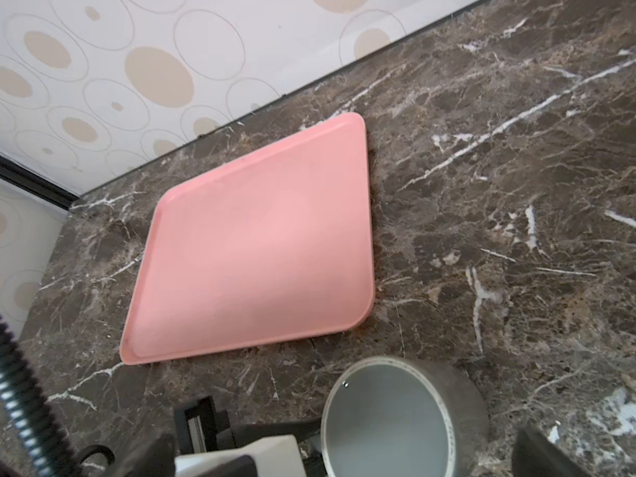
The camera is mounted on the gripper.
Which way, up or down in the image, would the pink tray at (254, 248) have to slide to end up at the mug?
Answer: Down
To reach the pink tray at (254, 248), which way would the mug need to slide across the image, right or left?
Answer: Left
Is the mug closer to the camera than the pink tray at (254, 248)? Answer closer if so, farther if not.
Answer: Closer
